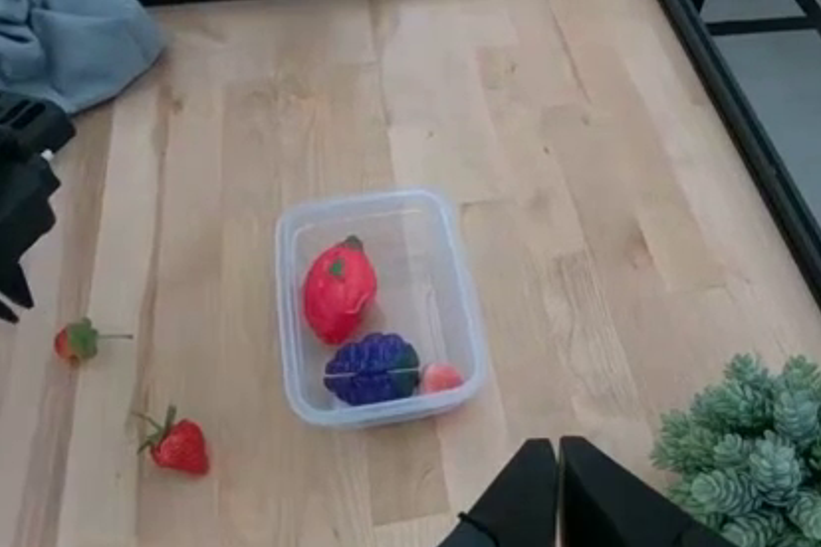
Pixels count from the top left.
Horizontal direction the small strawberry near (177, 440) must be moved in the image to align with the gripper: right.
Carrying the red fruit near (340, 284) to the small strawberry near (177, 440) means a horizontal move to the left in the frame.
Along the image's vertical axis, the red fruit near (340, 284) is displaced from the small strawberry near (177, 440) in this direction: up.
